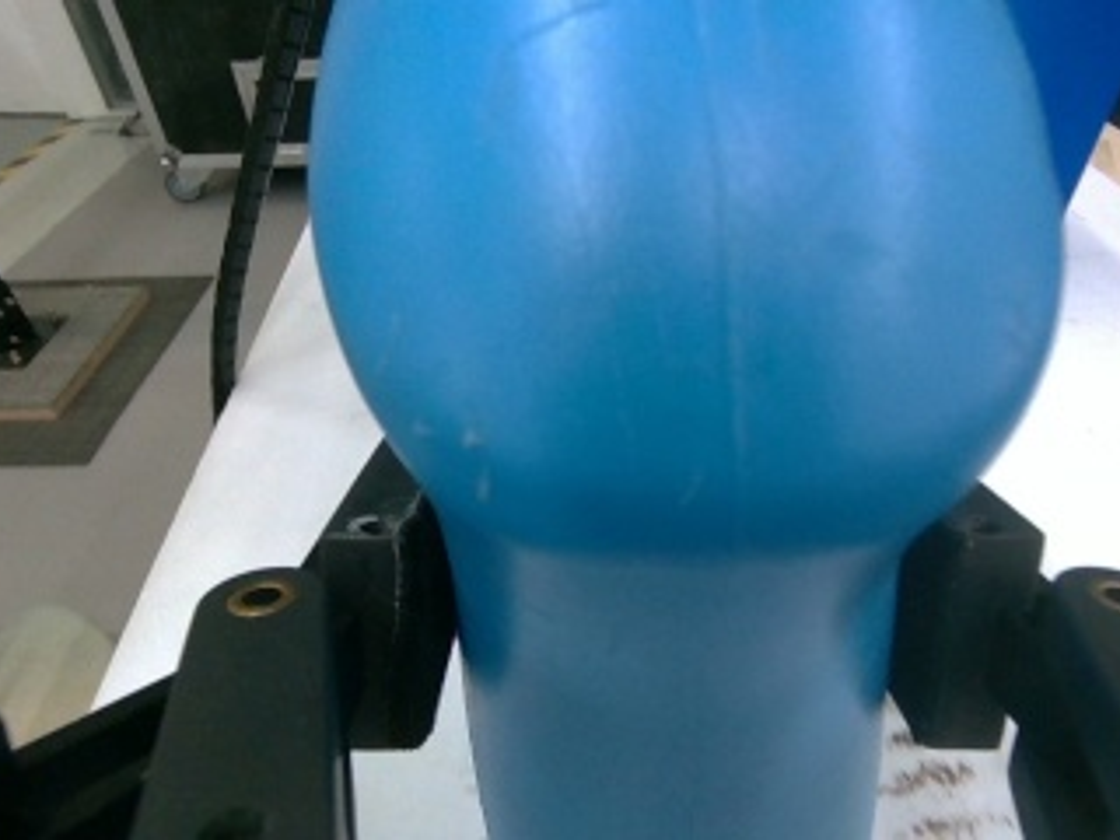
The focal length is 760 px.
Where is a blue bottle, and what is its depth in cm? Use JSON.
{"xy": [684, 215], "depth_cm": 4.8}
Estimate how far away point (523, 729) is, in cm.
7.9
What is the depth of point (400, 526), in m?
0.075
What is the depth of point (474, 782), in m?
0.207
